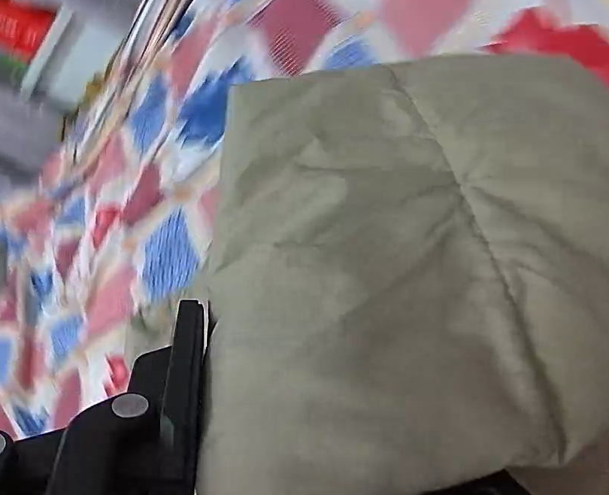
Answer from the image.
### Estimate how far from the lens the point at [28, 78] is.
Maybe 104.7 cm.

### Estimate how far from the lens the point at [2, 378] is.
Maybe 73.6 cm.

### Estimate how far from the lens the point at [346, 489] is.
Maybe 6.4 cm.

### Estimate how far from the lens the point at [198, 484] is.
Maybe 7.3 cm.

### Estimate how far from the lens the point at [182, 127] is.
Maybe 57.0 cm.

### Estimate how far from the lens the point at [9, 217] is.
Maybe 91.4 cm.

